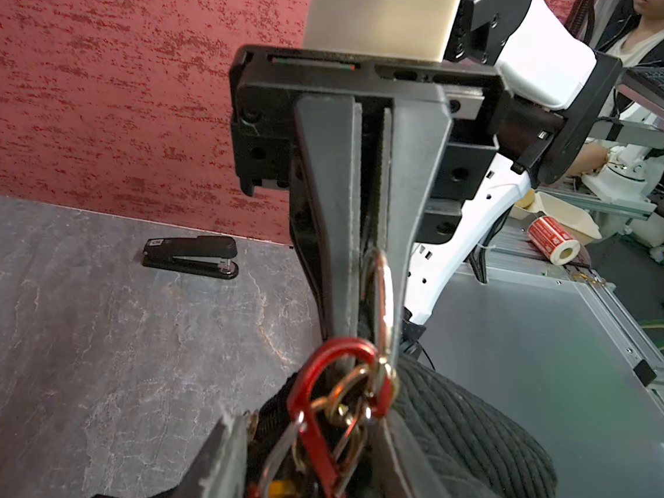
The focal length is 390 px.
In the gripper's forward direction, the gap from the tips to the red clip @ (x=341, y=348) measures 9 millimetres.
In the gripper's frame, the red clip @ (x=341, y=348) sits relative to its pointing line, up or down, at 16 millimetres up.
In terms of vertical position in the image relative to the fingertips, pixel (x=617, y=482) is further down.
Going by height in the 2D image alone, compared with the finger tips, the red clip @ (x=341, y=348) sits higher.
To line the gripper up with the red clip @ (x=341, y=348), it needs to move 8 millimetres right.
